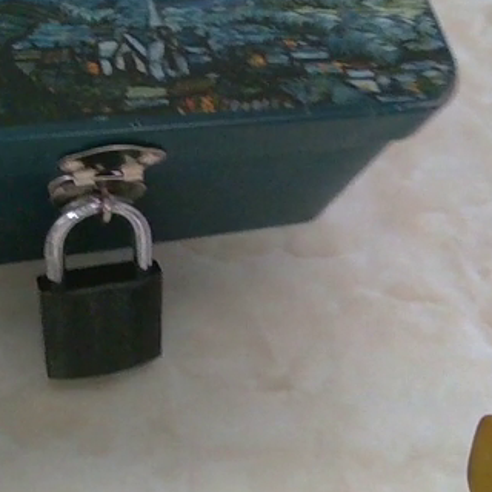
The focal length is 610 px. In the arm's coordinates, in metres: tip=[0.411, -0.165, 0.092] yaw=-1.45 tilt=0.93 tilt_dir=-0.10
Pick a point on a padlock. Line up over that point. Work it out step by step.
Padlock: at (102, 309)
Going straight down, the gripper lands at: (126, 470)
Offset right in the picture: about -0.013 m
Offset up in the picture: about 0.036 m
Picture right, in the arm's axes = (cos(yaw), sin(yaw)) = (cos(-1.45), sin(-1.45)) = (0.121, -0.993)
Picture up, in the arm's axes = (-sin(yaw), cos(yaw)) = (0.993, 0.121)
Move = offset right * picture right + offset up * picture up = -0.013 * (0.121, -0.993) + 0.036 * (0.993, 0.121) = (0.034, 0.017) m
Target = tip + move = (0.411, -0.165) + (0.034, 0.017) = (0.445, -0.148) m
Distance to move = sqrt(0.034^2 + 0.017^2) = 0.038 m
Lined up before moving (within 0.02 m)? 0.038 >= 0.02, so no
